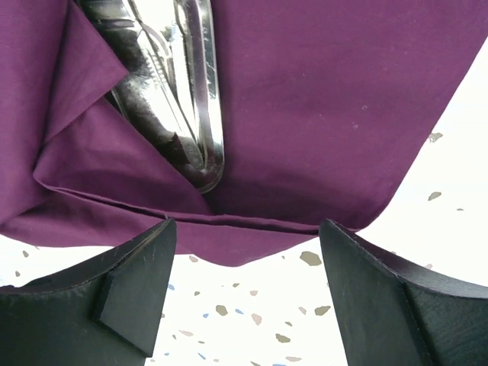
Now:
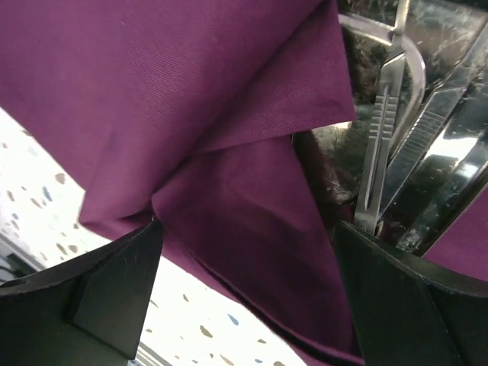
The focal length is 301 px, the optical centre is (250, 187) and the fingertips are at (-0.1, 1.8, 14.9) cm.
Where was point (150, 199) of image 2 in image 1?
[32, 176]
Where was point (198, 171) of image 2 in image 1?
[61, 146]
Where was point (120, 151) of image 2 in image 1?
out of view
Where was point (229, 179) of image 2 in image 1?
[87, 145]
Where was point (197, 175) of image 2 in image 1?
[61, 149]
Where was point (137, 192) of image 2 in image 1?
[22, 174]
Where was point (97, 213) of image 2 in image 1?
[4, 214]
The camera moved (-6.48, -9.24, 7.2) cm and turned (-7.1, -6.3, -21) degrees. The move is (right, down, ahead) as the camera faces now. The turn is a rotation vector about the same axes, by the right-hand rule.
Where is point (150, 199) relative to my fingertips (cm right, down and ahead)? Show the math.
In image 1: (32, 176)
Lens distortion: small
With the camera's turn undone = (32, 176) rotated by (7.1, 6.3, 21) degrees = (97, 72)
Shift in y = 72 − 199 = -127 px
Pixels from centre = 72 − 187 = -115 px
Depth = (focal length × move down − pixels from centre × move ahead) ÷ shift = (301 × (-9.24) − (-115) × 7.2) ÷ (-127) = (-2781.24 − (-828)) ÷ (-127) = -1953.24 ÷ (-127) = 15.4 cm
Right of the camera = (x − centre x) × depth ÷ focal length = (150 − 250) × 15.4 ÷ 301 = -5.1 cm
Down from the camera = (y − centre y) × depth ÷ focal length = (199 − 187) × 15.4 ÷ 301 = 0.6 cm
From the fingertips = (right, down, depth) − fingertips = (-5.1, 0.6, 15.4) − (-0.1, 1.8, 14.9) = (-5.0, -1.2, 0.5) cm
Between the fingers? maybe
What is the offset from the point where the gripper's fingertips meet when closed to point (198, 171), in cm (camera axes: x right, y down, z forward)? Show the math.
In image 1: (61, 146)
Lens distortion: small
With the camera's turn undone = (61, 146) rotated by (7.1, 6.3, 21) degrees = (130, 53)
Shift in y = 53 − 171 = -118 px
Pixels from centre = 53 − 187 = -134 px
Depth = (focal length × move down − pixels from centre × move ahead) ÷ shift = (301 × (-9.24) − (-134) × 7.2) ÷ (-118) = (-2781.24 − (-964.8)) ÷ (-118) = -1816.44 ÷ (-118) = 15.4 cm
Right of the camera = (x − centre x) × depth ÷ focal length = (198 − 250) × 15.4 ÷ 301 = -2.7 cm
Down from the camera = (y − centre y) × depth ÷ focal length = (171 − 187) × 15.4 ÷ 301 = -0.8 cm
From the fingertips = (right, down, depth) − fingertips = (-2.7, -0.8, 15.4) − (-0.1, 1.8, 14.9) = (-2.6, -2.6, 0.5) cm
Between the fingers? no
